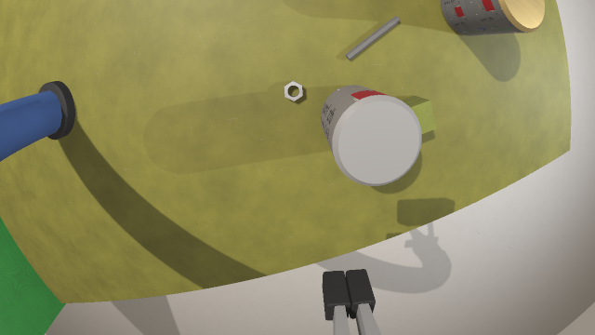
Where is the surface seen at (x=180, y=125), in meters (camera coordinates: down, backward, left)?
(-0.052, -0.296, 0.143)

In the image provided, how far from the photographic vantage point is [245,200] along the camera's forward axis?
334mm

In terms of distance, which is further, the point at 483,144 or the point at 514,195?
the point at 514,195

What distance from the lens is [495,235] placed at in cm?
111.4

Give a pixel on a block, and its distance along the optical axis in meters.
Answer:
(422, 113), 0.250 meters

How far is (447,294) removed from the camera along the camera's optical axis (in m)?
1.270

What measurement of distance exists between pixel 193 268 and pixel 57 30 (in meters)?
0.441

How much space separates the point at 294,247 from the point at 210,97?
23.0 cm

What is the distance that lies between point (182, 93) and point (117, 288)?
0.436 meters

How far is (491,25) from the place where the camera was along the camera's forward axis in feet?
0.594

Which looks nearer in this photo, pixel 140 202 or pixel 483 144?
pixel 483 144

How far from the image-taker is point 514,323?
154.8cm

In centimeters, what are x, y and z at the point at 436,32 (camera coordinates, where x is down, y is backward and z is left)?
(-16.1, -25.3, -16.5)

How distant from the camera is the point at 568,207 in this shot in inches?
42.29

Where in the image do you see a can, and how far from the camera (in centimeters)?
(371, 134), 18.9 centimeters

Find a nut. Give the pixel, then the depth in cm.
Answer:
[293,97], 27.6 cm

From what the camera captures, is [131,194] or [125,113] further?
[131,194]

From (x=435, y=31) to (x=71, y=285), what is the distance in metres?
0.878

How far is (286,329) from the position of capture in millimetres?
1349

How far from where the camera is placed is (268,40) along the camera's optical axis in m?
0.262
